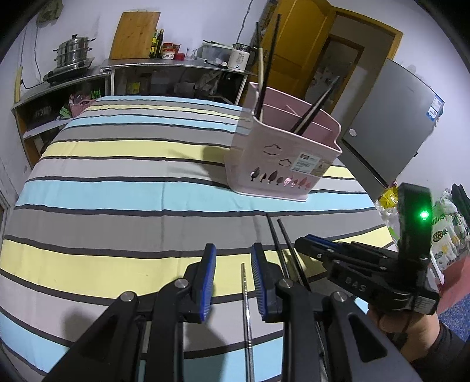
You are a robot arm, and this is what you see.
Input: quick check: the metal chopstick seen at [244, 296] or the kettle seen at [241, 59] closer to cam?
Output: The metal chopstick is nearer.
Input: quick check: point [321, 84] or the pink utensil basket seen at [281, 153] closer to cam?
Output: The pink utensil basket seen at [281, 153] is nearer.
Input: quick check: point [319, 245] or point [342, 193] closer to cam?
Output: Point [319, 245] is nearer.
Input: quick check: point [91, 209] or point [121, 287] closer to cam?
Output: Point [121, 287] is nearer.
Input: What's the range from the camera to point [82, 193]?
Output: Roughly 6.8 inches.
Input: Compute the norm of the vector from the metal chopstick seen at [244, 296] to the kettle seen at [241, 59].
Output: It comes to 56.6 inches.
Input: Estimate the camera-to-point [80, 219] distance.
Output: Somewhere near 6.1 inches.
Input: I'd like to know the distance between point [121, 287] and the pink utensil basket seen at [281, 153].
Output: Estimated: 9.2 inches.
